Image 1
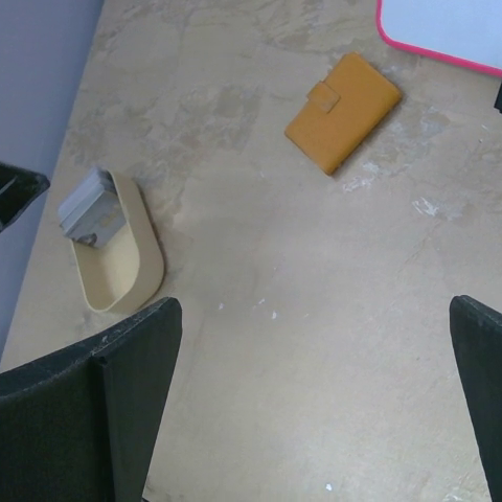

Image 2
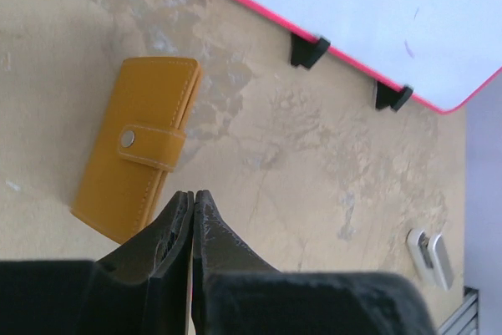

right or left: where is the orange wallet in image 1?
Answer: right
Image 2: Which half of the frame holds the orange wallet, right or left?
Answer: left
